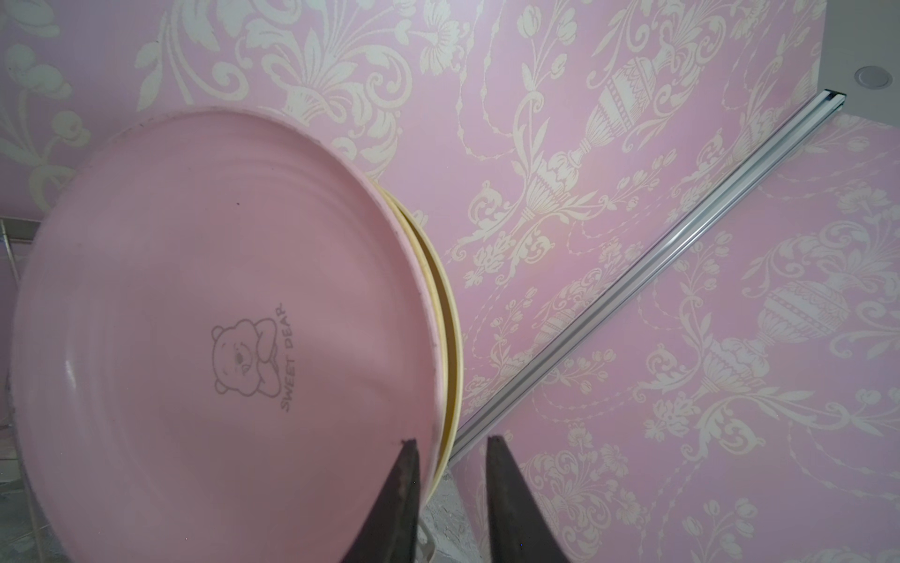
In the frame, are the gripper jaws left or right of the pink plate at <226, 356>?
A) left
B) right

B

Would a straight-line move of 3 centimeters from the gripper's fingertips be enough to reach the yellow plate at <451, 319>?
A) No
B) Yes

A

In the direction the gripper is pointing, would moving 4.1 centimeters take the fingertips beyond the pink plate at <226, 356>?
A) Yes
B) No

B

